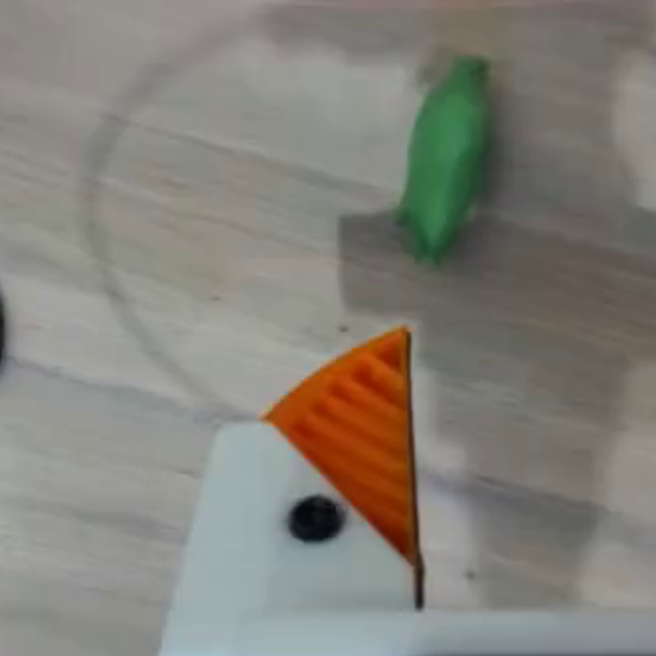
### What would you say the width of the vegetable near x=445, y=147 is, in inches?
I'd put it at 1.5 inches.

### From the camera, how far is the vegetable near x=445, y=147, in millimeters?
Roughly 323 millimeters.

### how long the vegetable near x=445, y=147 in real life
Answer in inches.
3.8 inches, roughly.

